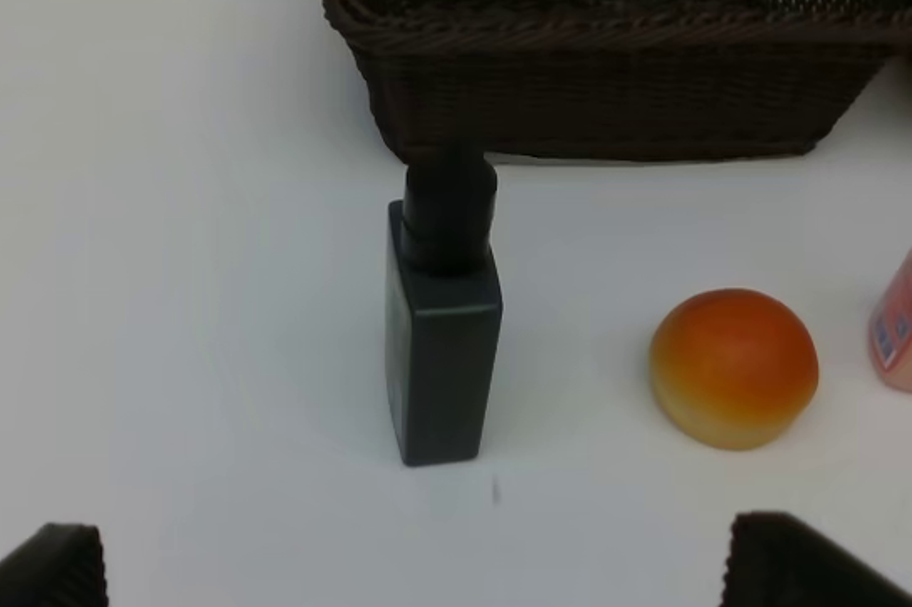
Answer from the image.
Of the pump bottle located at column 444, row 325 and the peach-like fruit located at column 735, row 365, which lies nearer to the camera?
the pump bottle
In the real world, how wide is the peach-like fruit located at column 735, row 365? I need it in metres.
0.065 meters
